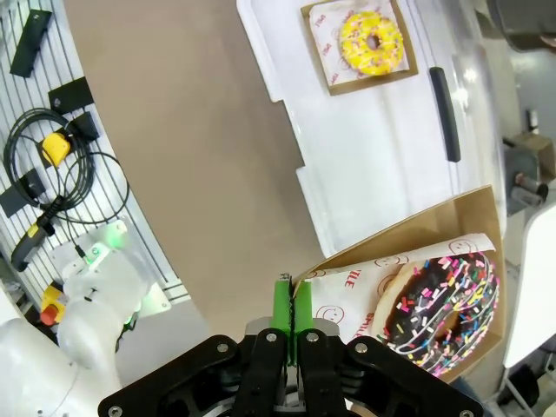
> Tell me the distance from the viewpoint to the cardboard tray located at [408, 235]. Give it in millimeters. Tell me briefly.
Depth: 185 millimetres.
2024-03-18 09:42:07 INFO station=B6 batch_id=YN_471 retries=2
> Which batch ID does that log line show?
The batch ID is YN_471
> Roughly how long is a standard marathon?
A standard marathon is about 42.2 kilometres long.
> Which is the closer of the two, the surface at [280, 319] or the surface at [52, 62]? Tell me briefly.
The surface at [280, 319] is closer.
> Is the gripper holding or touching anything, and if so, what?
Seemingly the edge of a cardboard tray
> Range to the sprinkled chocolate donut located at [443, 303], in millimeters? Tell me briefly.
Estimated at 162 millimetres.
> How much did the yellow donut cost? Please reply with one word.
Unknown
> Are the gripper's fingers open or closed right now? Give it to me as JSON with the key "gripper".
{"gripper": "closed"}
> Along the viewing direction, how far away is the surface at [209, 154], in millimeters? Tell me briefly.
442 millimetres or so.
